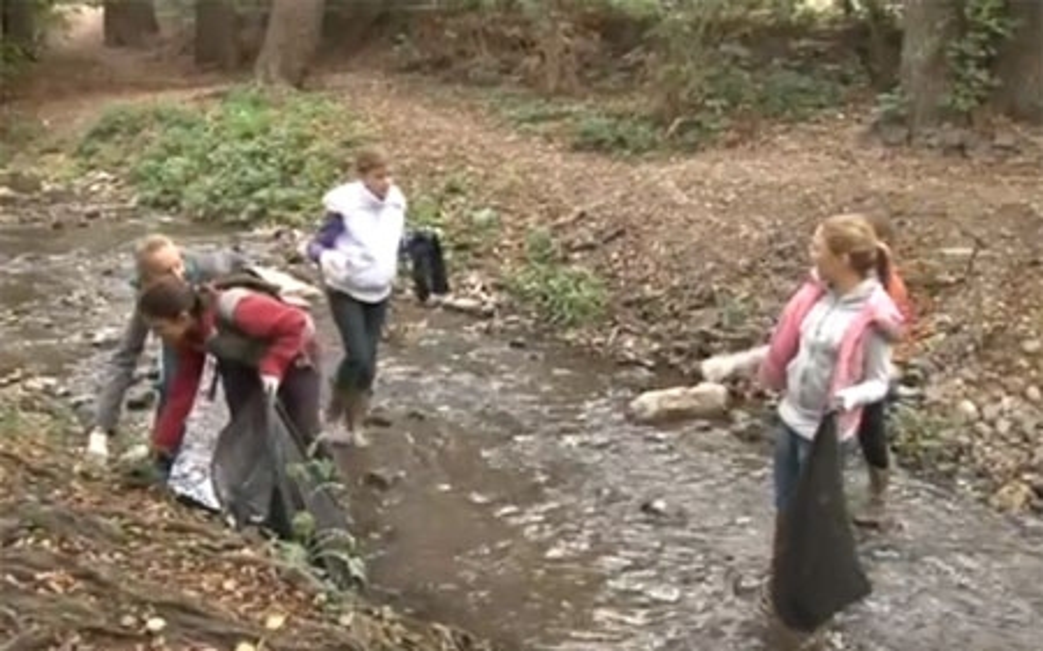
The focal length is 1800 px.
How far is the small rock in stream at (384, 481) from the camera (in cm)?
963.3
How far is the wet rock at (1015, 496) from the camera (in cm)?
944.5
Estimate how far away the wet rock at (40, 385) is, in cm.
1130.5
